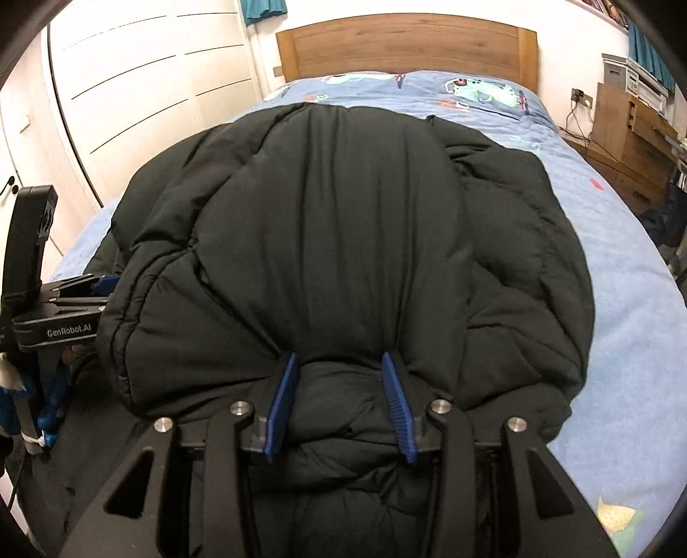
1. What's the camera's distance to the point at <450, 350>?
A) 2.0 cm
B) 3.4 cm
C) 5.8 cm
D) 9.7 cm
D
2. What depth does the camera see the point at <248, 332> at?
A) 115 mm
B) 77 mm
A
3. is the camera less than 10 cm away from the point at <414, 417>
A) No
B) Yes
B
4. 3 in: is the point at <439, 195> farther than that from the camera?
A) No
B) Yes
B
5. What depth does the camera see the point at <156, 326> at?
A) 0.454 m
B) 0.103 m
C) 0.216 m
B
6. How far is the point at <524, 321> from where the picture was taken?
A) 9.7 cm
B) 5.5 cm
A
